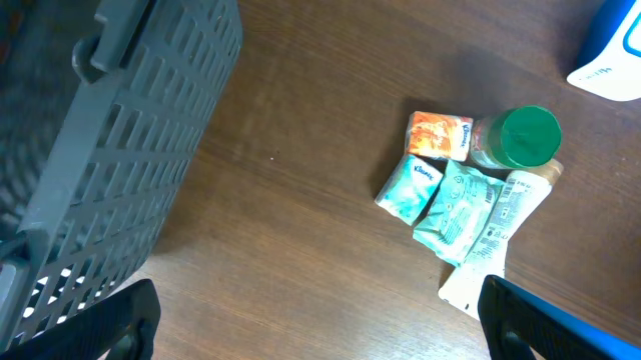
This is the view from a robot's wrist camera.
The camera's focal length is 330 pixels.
how far between the point at (x=25, y=192) and the basket @ (x=111, y=150)
(Unit: cm) Return JSON.
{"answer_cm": 30.7}
how far between the point at (x=357, y=107) and the point at (x=532, y=174)
(Unit: cm) Return JSON.
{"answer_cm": 22.2}
how far between the point at (x=150, y=252) and the point at (x=23, y=27)
(Unit: cm) Return JSON.
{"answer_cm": 31.1}
how far between the point at (x=511, y=317) and the point at (x=583, y=133)
(Unit: cm) Return JSON.
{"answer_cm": 47.0}
